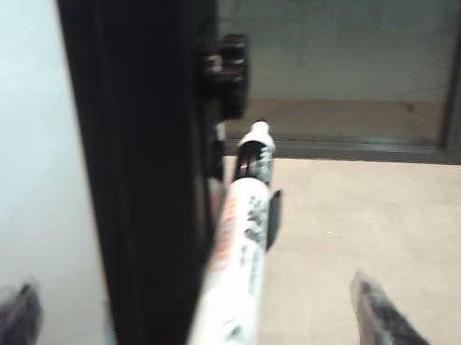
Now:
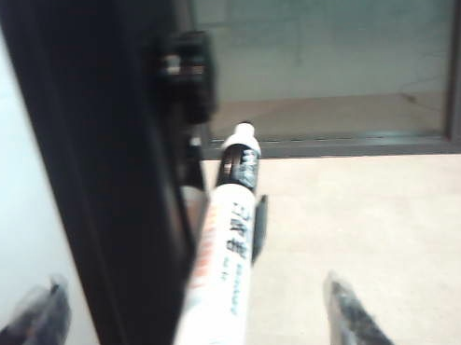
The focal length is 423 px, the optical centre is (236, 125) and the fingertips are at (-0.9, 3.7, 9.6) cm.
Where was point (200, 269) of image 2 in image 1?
[220, 254]
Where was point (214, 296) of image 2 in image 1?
[233, 279]
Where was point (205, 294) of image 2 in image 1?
[225, 276]
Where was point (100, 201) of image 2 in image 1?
[135, 186]
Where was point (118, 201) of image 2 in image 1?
[153, 187]
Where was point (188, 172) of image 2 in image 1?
[214, 164]
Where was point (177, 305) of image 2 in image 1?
[197, 286]
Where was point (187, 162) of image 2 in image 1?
[214, 155]
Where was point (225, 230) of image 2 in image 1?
[243, 220]
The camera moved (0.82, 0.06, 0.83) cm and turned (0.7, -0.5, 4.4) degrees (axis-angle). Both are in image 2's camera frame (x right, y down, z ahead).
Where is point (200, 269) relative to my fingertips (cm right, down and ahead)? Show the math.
Match in image 1: (220, 254)
Lens distortion: small
With the camera's turn undone = (220, 254) rotated by (-0.7, 0.5, -4.4) degrees = (234, 260)
Parallax in x = 234 - 200 = 34 px
Pixels from centre = 234 - 236 = -2 px
Depth = (focal length · move right - pixels from centre · move ahead) / parallax = (423 · 0.82 - (-2) · 0.83) / 34 = (346.86 - (-1.66)) / 34 = 348.52 / 34 = 10.3 cm
Right of the camera = (x - centre x) · depth / focal length = (200 - 236) · 10.3 / 423 = -0.9 cm
Down from the camera = (y - centre y) · depth / focal length = (269 - 125) · 10.3 / 423 = 3.5 cm
From the fingertips = (right, down, depth) - fingertips = (-0.9, 3.5, 10.3) - (-0.9, 3.7, 9.6) = (0.0, -0.2, 0.7) cm
Between the fingers? maybe
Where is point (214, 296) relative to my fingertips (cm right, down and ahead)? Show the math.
Match in image 1: (233, 279)
Lens distortion: small
With the camera's turn undone = (233, 279) rotated by (-0.7, 0.5, -4.4) degrees = (249, 285)
Parallax in x = 249 - 214 = 35 px
Pixels from centre = 249 - 236 = 13 px
Depth = (focal length · move right - pixels from centre · move ahead) / parallax = (423 · 0.82 - 13 · 0.83) / 35 = (346.86 - 10.79) / 35 = 336.07 / 35 = 9.6 cm
Right of the camera = (x - centre x) · depth / focal length = (214 - 236) · 9.6 / 423 = -0.5 cm
Down from the camera = (y - centre y) · depth / focal length = (296 - 125) · 9.6 / 423 = 3.9 cm
From the fingertips = (right, down, depth) - fingertips = (-0.5, 3.9, 9.6) - (-0.9, 3.7, 9.6) = (0.4, 0.2, 0.0) cm
Between the fingers? yes
